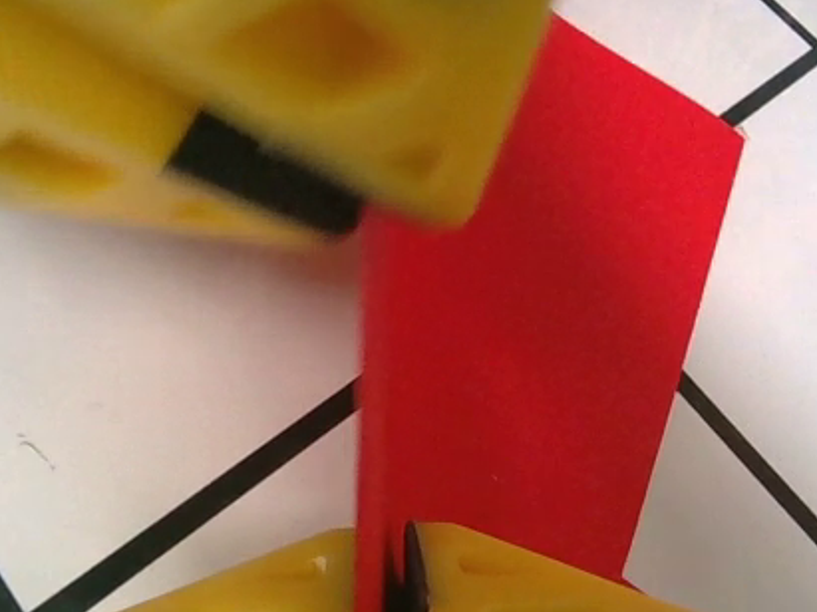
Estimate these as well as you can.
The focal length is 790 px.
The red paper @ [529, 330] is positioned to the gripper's right.
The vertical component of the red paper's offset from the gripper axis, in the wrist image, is 1 centimetre up.
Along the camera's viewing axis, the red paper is 13 centimetres out.
